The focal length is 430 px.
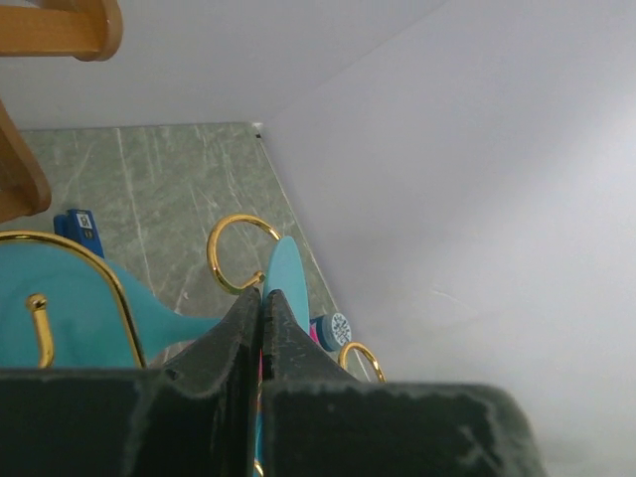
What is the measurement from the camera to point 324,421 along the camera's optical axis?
32 millimetres

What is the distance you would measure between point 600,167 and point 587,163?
0.70 inches

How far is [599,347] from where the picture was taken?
73.2 centimetres

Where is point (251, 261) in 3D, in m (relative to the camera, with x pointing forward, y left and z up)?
(0.709, 0.111, -0.039)

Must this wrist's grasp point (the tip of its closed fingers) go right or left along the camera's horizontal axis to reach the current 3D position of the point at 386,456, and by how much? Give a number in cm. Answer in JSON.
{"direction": "right", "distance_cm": 2.3}

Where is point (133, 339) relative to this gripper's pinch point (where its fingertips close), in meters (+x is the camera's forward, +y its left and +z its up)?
(0.024, 0.058, -0.023)

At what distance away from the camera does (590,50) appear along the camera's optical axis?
0.64 meters

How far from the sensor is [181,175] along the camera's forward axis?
2.112 feet

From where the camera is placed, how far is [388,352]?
90.7cm

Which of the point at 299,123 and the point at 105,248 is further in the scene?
the point at 299,123

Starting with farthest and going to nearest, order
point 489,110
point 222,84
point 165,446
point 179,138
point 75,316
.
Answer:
1. point 489,110
2. point 179,138
3. point 222,84
4. point 75,316
5. point 165,446

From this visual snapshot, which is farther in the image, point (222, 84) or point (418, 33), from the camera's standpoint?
point (418, 33)

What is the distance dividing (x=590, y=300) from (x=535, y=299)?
0.257 feet

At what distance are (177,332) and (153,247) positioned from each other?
410mm

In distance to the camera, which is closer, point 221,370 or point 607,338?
point 221,370

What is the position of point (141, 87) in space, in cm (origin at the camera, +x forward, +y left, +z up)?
(50.9, 21.7, 18.5)

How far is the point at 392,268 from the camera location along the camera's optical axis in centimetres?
85.7

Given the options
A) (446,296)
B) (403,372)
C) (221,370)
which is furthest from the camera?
(403,372)

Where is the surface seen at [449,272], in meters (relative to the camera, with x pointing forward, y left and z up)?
(0.810, -0.240, -0.063)

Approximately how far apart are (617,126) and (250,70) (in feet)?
1.76

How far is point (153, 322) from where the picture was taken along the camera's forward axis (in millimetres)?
177

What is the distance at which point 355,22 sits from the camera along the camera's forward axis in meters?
0.62

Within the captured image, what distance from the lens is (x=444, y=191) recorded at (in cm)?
77.9

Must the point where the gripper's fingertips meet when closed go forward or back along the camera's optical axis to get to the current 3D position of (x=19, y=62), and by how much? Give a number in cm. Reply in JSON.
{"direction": "forward", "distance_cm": 21.1}

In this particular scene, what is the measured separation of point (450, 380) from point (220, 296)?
0.51 m

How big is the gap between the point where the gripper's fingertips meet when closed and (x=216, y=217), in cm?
55.2

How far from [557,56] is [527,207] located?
9.02 inches
